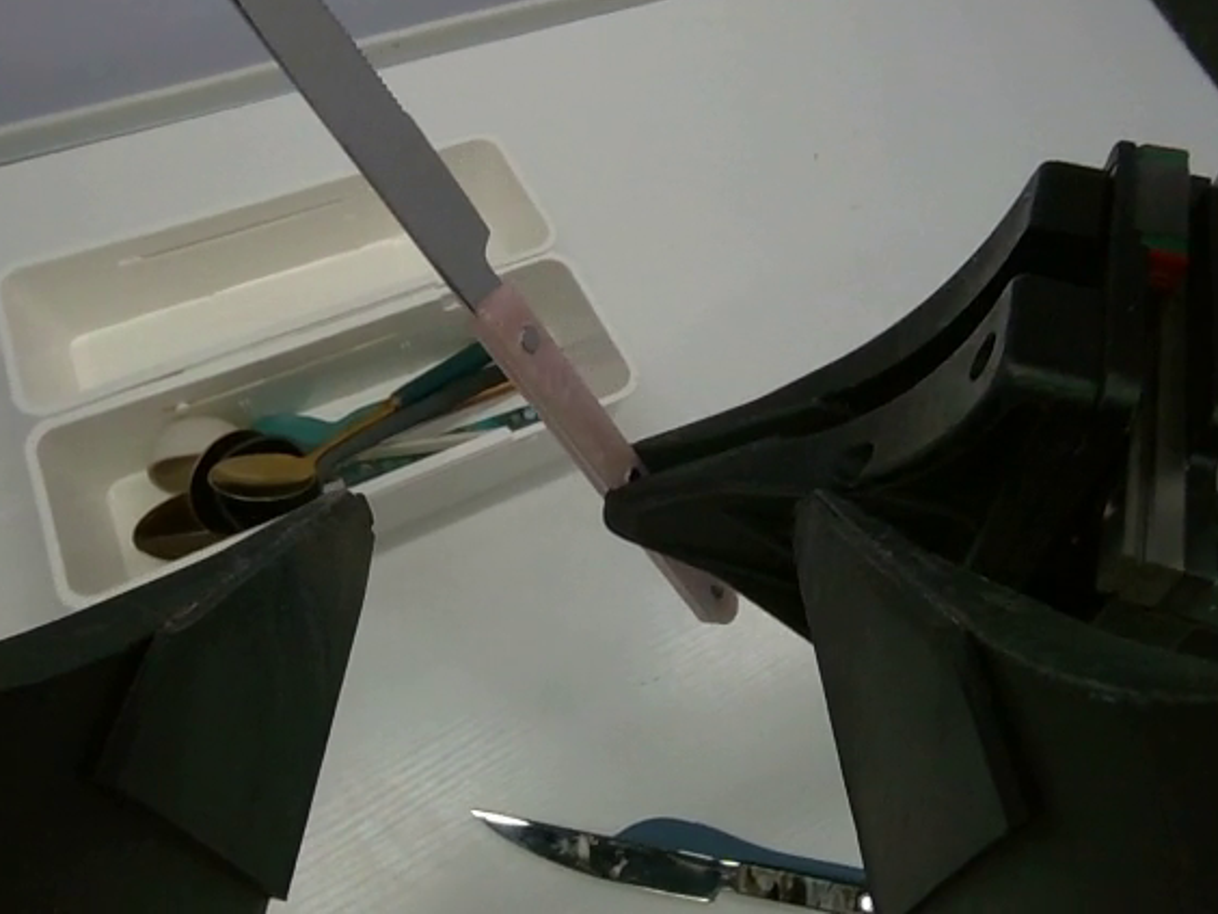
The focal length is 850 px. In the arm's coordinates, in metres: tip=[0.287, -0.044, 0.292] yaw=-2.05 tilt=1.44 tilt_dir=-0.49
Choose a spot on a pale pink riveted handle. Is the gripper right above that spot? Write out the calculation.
Pale pink riveted handle: at (512, 335)
Going straight down, the gripper lands at: (550, 760)
Offset right in the picture ≈ -0.014 m
Offset up in the picture ≈ 0.040 m
Picture right, in the arm's axes = (cos(yaw), sin(yaw)) = (cos(-2.05), sin(-2.05)) = (-0.461, -0.887)
Picture up, in the arm's axes = (-sin(yaw), cos(yaw)) = (0.887, -0.461)
Move = offset right · picture right + offset up · picture up = -0.014 · (-0.461, -0.887) + 0.040 · (0.887, -0.461) = (0.042, -0.006) m
New position = tip + move = (0.287, -0.044) + (0.042, -0.006) = (0.329, -0.050) m
Length of the move = √(0.042² + (-0.006)²) = 0.042 m
Lined up (within 0.02 m)? 0.042 ≥ 0.02, so no
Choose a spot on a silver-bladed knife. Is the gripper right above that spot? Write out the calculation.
Silver-bladed knife: at (288, 16)
Going straight down, the gripper lands at: (550, 760)
Offset right in the picture ≈ -0.051 m
Offset up in the picture ≈ 0.064 m
Picture right, in the arm's axes = (cos(yaw), sin(yaw)) = (cos(-2.05), sin(-2.05)) = (-0.461, -0.887)
Picture up, in the arm's axes = (-sin(yaw), cos(yaw)) = (0.887, -0.461)
Move = offset right · picture right + offset up · picture up = -0.051 · (-0.461, -0.887) + 0.064 · (0.887, -0.461) = (0.080, 0.016) m
New position = tip + move = (0.287, -0.044) + (0.080, 0.016) = (0.367, -0.028) m
Length of the move = √(0.080² + 0.016²) = 0.082 m
Lined up (within 0.02 m)? 0.082 ≥ 0.02, so no
